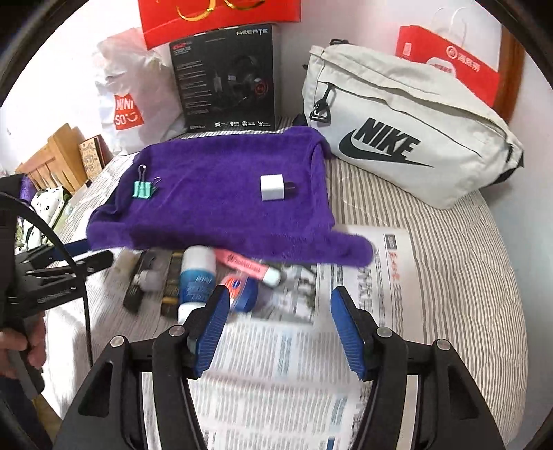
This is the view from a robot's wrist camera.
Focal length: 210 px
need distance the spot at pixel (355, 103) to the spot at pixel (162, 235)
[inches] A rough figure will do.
12

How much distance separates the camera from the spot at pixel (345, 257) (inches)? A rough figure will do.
8

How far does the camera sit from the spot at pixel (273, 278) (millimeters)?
206

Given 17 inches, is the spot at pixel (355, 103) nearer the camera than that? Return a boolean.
true

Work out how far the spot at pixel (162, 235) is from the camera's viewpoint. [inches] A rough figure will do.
8

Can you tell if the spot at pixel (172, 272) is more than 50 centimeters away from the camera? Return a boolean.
false

